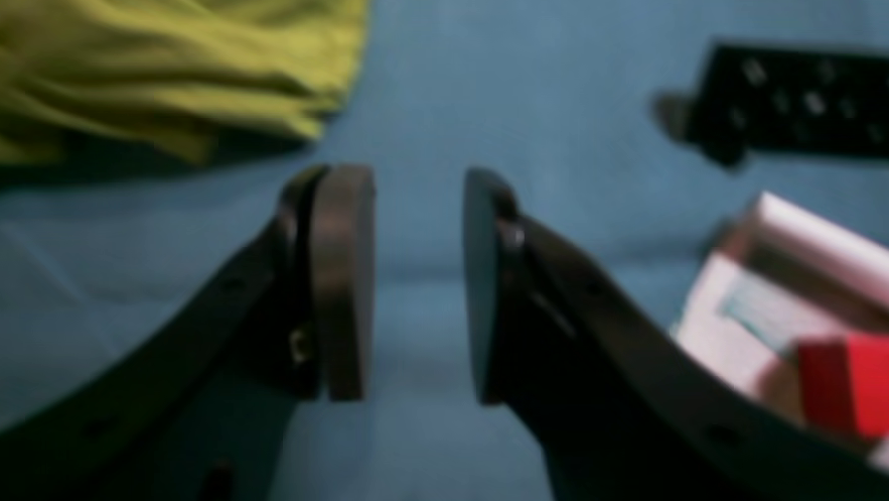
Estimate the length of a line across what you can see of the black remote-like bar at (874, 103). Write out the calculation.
True size ≈ 3.7 cm
Endpoints: (870, 157), (878, 56)
Size in the image = √((878 - 870)² + (157 - 56)²) = 101 px
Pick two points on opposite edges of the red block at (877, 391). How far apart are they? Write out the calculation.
True size ≈ 3.2 cm
Endpoints: (877, 335), (877, 439)
Size in the image = 439 - 335 = 104 px
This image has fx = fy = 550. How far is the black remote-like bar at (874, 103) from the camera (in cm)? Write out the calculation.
Depth = focal length × true size / size in the image = 550 × 3.7 / 101 = 20.1 cm
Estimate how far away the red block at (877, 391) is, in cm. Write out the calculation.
Depth = focal length × true size / size in the image = 550 × 3.2 / 104 = 16.9 cm
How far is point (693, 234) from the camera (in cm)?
21.6
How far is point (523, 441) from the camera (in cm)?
21.1
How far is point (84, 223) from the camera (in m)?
0.26
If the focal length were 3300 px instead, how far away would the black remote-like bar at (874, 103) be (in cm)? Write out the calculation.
Depth = focal length × true size / size in the image = 3300 × 3.7 / 101 = 120.9 cm
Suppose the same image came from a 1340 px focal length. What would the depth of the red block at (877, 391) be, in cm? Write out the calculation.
Depth = focal length × true size / size in the image = 1340 × 3.2 / 104 = 41.2 cm
